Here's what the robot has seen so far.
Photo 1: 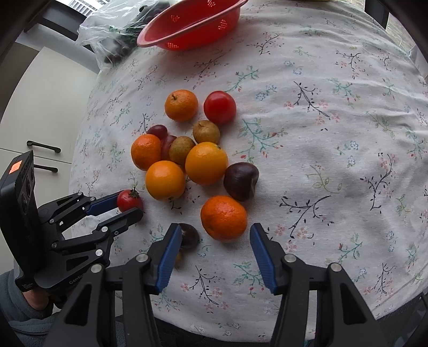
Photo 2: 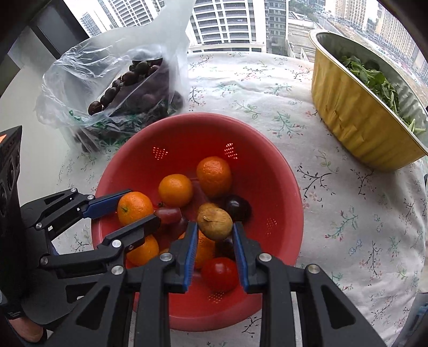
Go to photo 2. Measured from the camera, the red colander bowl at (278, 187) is 11.9 centimetres away.
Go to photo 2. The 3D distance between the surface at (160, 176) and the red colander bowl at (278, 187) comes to 13.2 centimetres.
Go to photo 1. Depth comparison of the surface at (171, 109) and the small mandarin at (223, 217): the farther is the surface at (171, 109).
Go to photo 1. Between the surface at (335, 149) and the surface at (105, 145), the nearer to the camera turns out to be the surface at (335, 149).
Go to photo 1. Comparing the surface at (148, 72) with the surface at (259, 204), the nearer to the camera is the surface at (259, 204).
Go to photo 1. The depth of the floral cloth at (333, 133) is 11.4 centimetres.
